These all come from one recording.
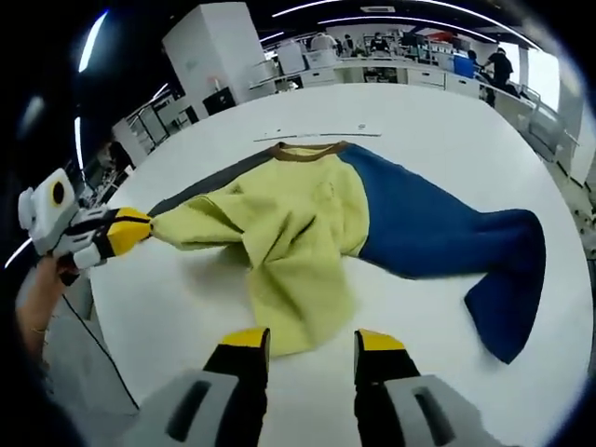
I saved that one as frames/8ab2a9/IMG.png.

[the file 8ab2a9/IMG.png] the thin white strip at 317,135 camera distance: 361 mm
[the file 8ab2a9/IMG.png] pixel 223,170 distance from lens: 374 mm
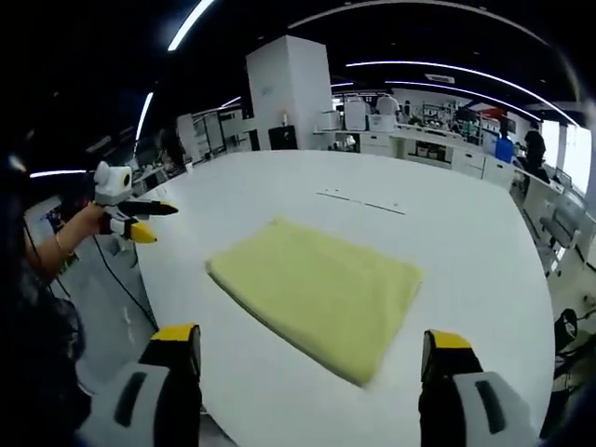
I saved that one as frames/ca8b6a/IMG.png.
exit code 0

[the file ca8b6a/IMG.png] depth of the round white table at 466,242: 351 mm
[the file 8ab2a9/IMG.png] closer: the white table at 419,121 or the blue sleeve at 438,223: the blue sleeve
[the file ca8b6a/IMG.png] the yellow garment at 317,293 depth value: 303 mm
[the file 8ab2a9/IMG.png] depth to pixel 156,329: 180 mm
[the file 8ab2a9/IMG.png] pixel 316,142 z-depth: 343 mm
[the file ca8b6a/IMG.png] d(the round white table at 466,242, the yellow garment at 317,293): 365 mm
